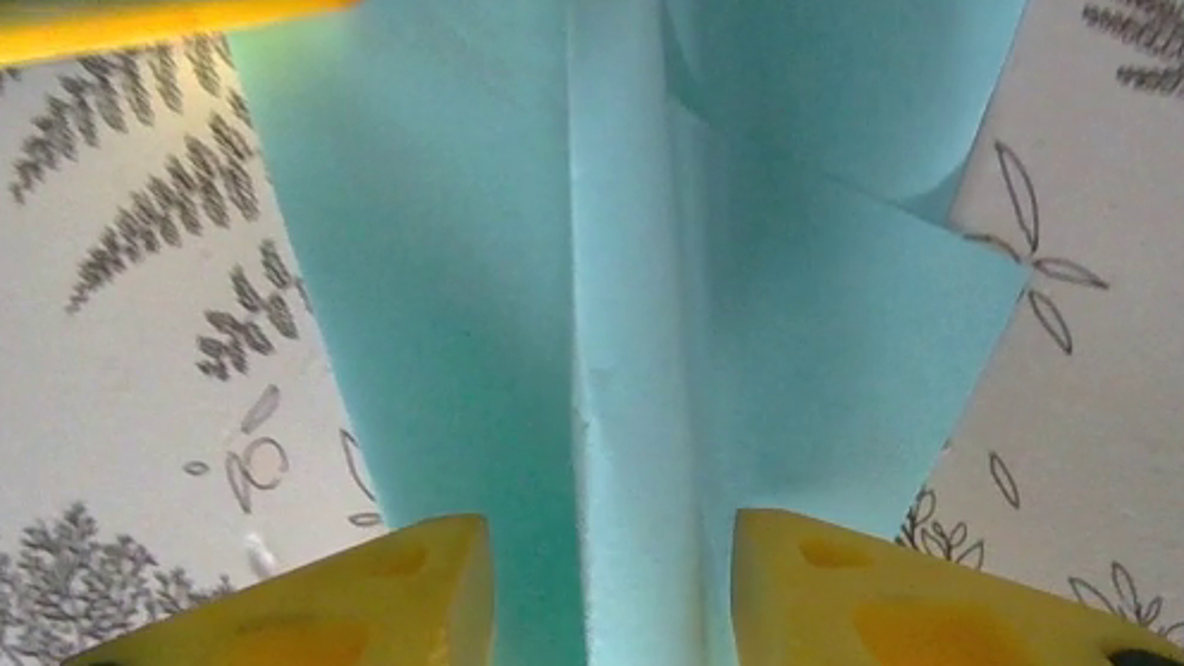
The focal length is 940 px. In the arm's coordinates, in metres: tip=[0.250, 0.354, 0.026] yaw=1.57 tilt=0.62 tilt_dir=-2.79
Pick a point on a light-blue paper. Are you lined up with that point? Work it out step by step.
Light-blue paper: pixel (633, 297)
Spot straight below the gripper: (627, 542)
Offset right in the picture ≈ 0.001 m
Offset up in the picture ≈ 0.026 m
Picture right, in the arm's axes = (cos(yaw), sin(yaw)) = (cos(1.57), sin(1.57)) = (0.001, 1.000)
Picture up, in the arm's axes = (-sin(yaw), cos(yaw)) = (-1.000, 0.001)
Move = offset right × picture right + offset up × picture up = 0.001 × (0.001, 1.000) + 0.026 × (-1.000, 0.001) = (-0.026, 0.001) m
Target = tip + move = (0.250, 0.354) + (-0.026, 0.001) = (0.224, 0.355) m
Distance to move = √((-0.026)² + 0.001²) = 0.026 m
Lined up (within 0.02 m)? 0.026 ≥ 0.02, so no
